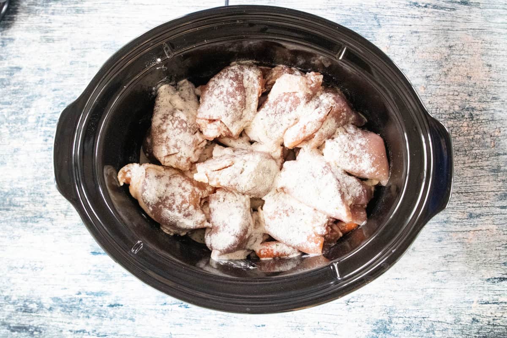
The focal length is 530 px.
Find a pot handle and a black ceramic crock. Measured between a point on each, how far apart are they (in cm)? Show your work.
Pot handle: at (440, 169), depth ≈ 50.3 cm
Black ceramic crock: at (197, 60), depth ≈ 54.9 cm
Offset across the image ≈ 26.1 cm
Depth offset = 54.9 − 50.3 = 4.6 cm
Distance = √(offset across the image² + depth offset²) = √(26.1² + 4.6²) = 26.5 cm
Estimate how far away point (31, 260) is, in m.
0.64
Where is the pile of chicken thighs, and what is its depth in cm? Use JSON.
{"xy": [257, 164], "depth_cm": 53.1}
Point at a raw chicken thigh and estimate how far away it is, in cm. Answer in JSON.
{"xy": [167, 196], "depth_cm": 54.0}
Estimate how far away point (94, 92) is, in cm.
50.4
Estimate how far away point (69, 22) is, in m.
0.64
